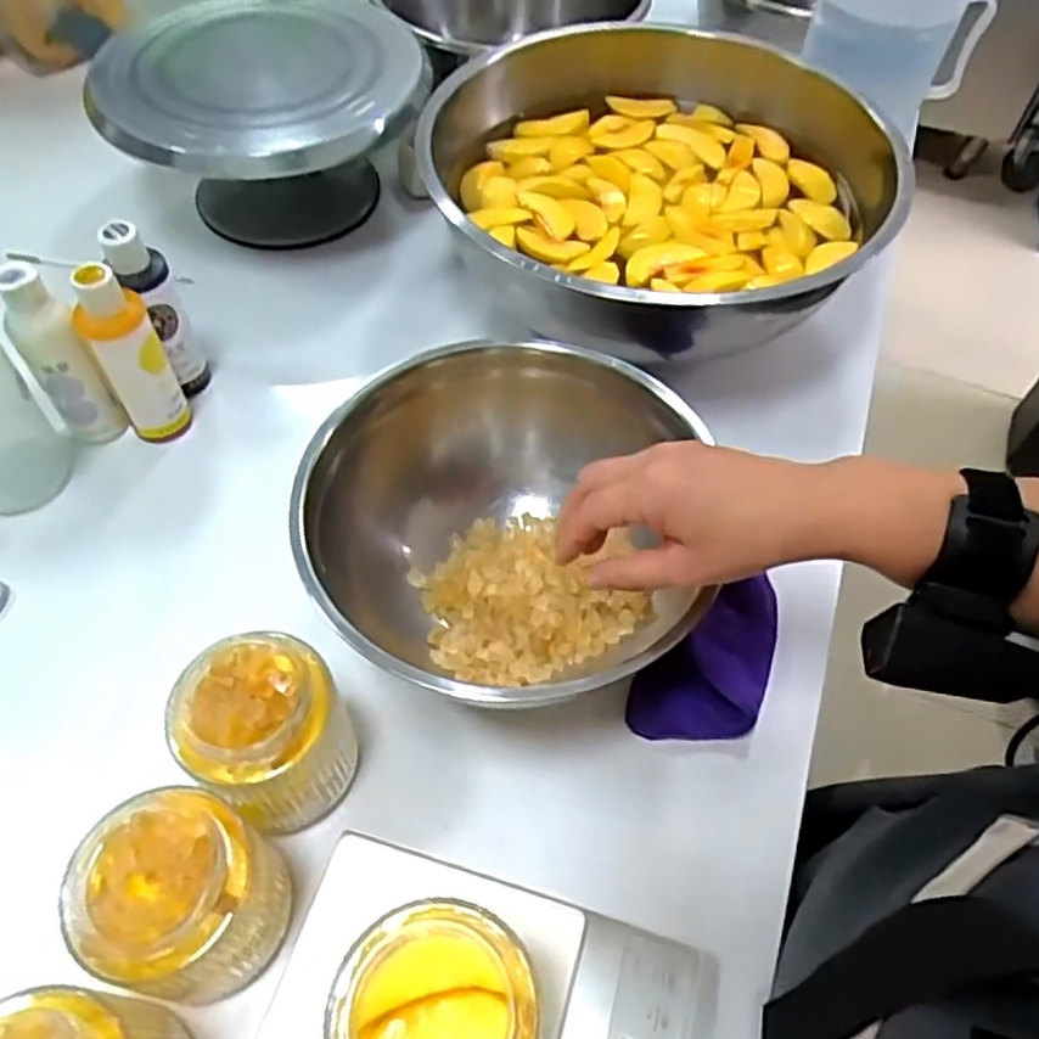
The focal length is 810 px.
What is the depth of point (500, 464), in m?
0.463
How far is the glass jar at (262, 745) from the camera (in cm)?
45.5
